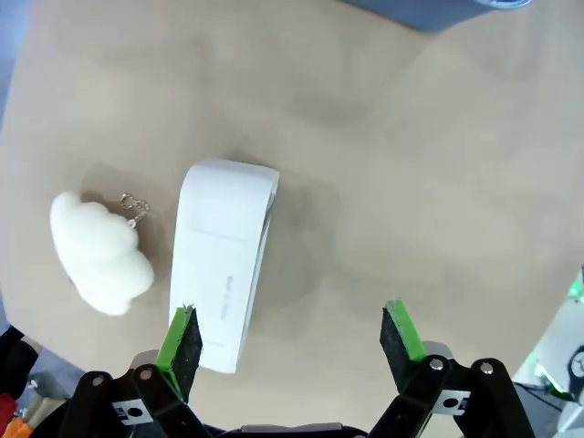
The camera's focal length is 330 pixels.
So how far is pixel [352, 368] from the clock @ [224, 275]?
17.6 cm.
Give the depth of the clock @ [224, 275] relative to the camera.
18.4 cm.
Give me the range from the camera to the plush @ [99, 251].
21.7 cm.
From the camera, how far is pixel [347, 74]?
21.0 cm.
